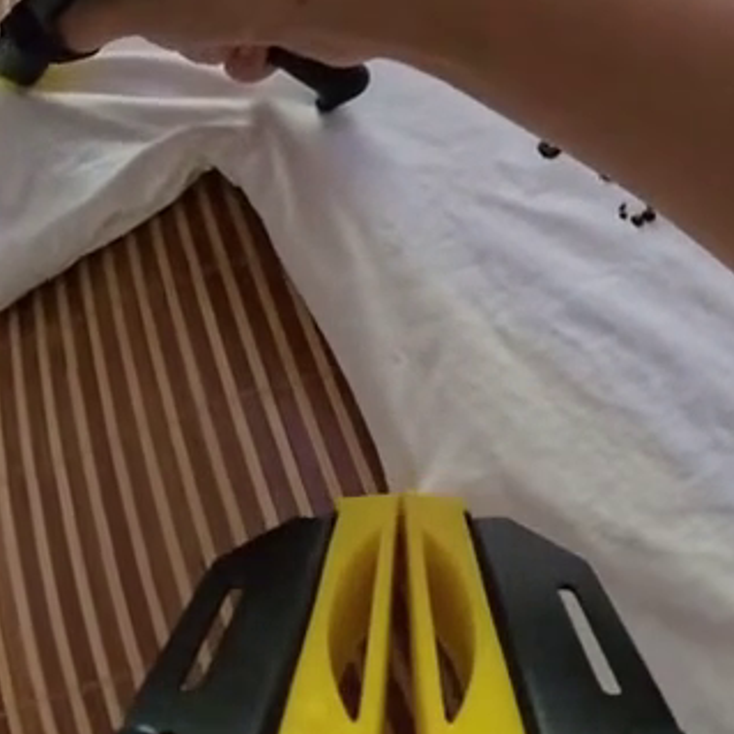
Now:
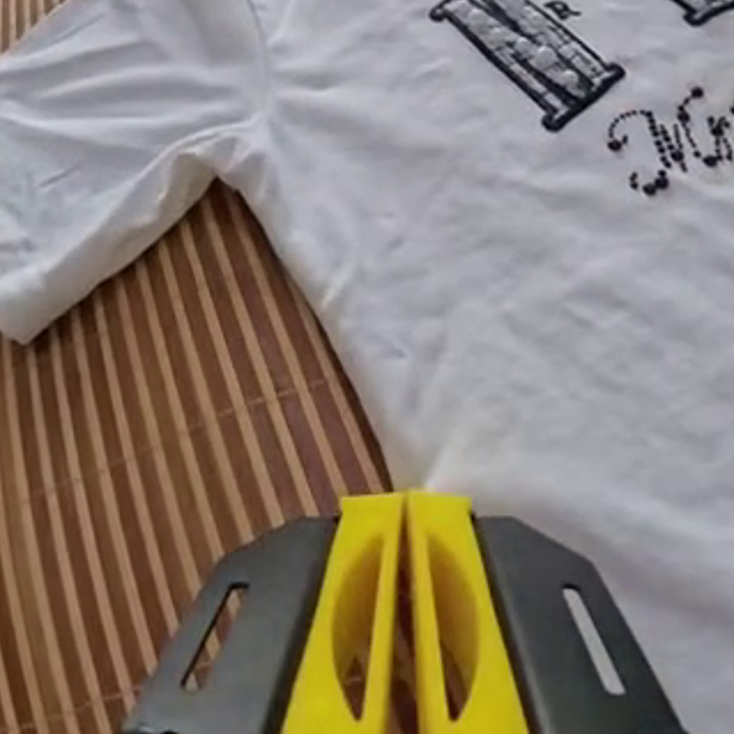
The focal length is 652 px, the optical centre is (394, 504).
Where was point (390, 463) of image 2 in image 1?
[384, 465]
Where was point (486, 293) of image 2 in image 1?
[483, 305]
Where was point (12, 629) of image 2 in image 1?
out of view
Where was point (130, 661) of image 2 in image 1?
[110, 652]
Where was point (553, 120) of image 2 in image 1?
[547, 147]
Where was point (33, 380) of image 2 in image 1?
[15, 355]
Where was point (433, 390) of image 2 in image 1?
[428, 394]
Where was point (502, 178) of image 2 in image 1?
[498, 197]
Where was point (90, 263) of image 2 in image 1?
[77, 235]
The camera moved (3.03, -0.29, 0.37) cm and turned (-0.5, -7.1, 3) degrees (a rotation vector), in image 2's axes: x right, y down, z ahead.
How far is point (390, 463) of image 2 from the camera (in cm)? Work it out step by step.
In image 1: (384, 465)
Lens distortion: small
Corrected for the turn = (384, 465) rotated by (0.5, 7.1, -3) degrees = (463, 458)
Shift in x = 463 - 390 = 73 px
Pixels from centre = 463 - 394 = 69 px
Depth = (focal length * move right - pixels from centre * move ahead) / shift = (652 * 3.03 - 69 * 0.37) / 73 = (1975.56 - 25.53) / 73 = 1950.03 / 73 = 26.7 cm
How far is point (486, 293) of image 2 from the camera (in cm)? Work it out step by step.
In image 1: (483, 305)
Lens distortion: small
Corrected for the turn = (483, 305) rotated by (0.5, 7.1, -3) degrees = (556, 287)
Shift in x = 556 - 486 = 70 px
Pixels from centre = 556 - 394 = 162 px
Depth = (focal length * move right - pixels from centre * move ahead) / shift = (652 * 3.03 - 162 * 0.37) / 70 = (1975.56 - 59.94) / 70 = 1915.62 / 70 = 27.4 cm
